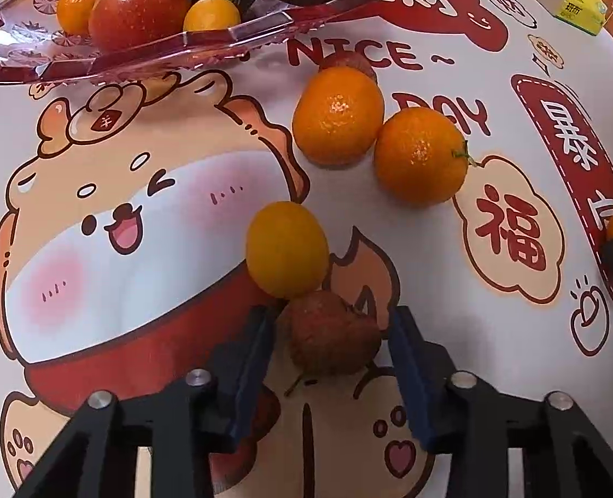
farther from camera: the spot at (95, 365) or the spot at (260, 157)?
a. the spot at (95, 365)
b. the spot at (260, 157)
b
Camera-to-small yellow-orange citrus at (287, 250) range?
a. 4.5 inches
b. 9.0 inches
a
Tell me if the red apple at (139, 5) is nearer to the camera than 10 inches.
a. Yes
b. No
a
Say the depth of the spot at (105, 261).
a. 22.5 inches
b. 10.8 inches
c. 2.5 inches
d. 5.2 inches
d
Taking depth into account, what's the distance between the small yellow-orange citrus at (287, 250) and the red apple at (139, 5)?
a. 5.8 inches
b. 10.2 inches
a
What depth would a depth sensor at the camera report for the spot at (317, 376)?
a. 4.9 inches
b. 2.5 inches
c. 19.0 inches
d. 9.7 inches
a
